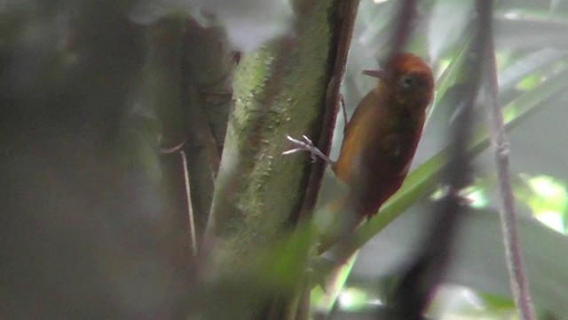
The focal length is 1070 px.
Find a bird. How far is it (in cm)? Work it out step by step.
Pixel: (380, 138)
Endpoints: (343, 230), (417, 56)
Apparent span = sqrt((417 - 343)^2 + (230 - 56)^2) = 189 px
Actual span ≈ 11.0 cm
Distance = focal length * actual span / apparent span = 1070 * 11.0 / 189 = 62.3 cm
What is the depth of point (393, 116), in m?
0.691
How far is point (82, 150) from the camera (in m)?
0.297
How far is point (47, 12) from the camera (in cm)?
29.3
